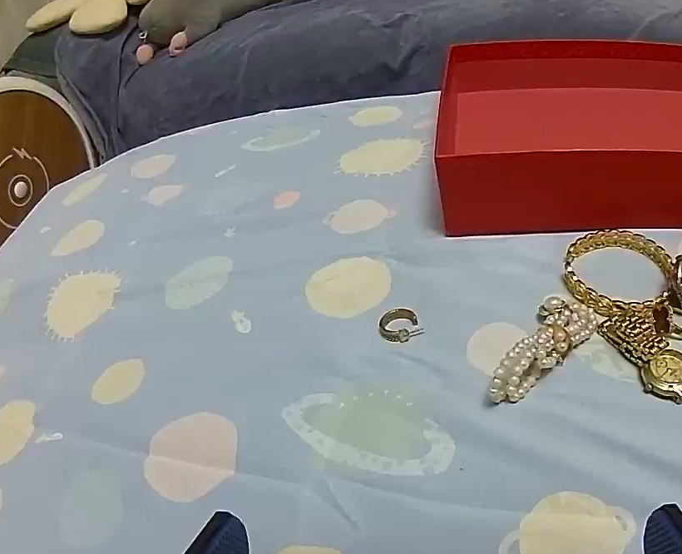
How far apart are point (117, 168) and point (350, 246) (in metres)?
0.336

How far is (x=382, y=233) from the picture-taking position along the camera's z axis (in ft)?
0.971

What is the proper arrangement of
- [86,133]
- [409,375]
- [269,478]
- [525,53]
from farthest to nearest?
[86,133] → [525,53] → [409,375] → [269,478]

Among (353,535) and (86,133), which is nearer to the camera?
(353,535)

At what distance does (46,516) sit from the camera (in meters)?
0.201

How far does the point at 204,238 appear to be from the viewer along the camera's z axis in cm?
35.2

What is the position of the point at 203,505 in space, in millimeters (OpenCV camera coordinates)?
(-58, 86, 184)

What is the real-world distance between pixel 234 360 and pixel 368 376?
7.1 centimetres

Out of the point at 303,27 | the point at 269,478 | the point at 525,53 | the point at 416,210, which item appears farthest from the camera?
the point at 303,27

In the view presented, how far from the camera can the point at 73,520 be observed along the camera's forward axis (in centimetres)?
19.5

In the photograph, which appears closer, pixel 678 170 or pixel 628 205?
pixel 678 170

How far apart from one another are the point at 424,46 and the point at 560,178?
727 millimetres

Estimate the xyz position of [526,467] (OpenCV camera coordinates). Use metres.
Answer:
(0.063, 0.065, 0.160)

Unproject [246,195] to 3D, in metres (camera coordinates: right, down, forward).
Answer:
(-0.072, -0.062, 0.382)

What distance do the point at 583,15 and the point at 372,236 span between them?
74.3 centimetres

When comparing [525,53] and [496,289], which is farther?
[525,53]

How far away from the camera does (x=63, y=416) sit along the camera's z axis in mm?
251

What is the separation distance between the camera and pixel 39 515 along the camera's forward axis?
202 millimetres

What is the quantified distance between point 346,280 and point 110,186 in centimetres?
31.5

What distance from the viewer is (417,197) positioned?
1.041 ft

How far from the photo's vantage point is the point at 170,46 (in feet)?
3.558

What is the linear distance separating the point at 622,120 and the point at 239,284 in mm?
310

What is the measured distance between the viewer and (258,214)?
0.355 m
